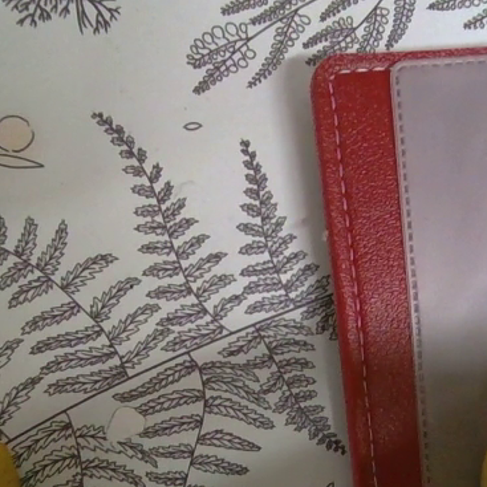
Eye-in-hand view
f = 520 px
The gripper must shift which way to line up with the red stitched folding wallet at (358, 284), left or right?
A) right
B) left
A)
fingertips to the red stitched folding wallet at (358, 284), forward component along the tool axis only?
13 mm
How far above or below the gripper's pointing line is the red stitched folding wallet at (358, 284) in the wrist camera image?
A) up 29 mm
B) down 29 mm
A)
